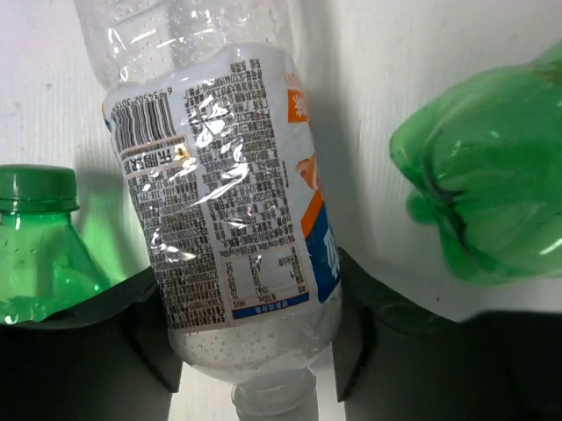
the depth at the spot at pixel x=337, y=348? Answer: 11.5 cm
Distance of the spot at pixel x=227, y=213 from the lens? Answer: 9.2 cm
From the camera's point of view, which is nearer: the spot at pixel x=487, y=191 or the spot at pixel x=403, y=20? Answer: The spot at pixel x=487, y=191
The spot at pixel x=500, y=124 closer than 13 cm to the lens? Answer: Yes
What's the depth of the spot at pixel x=464, y=144 in this frame? Answer: 9.0 cm
If you measured straight from the spot at pixel x=403, y=20 to the spot at pixel x=241, y=68 with a ruler, what would you get? Answer: 8.4 cm
Can you tell how far the spot at pixel x=241, y=68 is from the camera? Answer: 9.0 cm
Measure the spot at pixel x=500, y=124 to the spot at pixel x=337, y=348, straight line. Answer: 8.2 cm
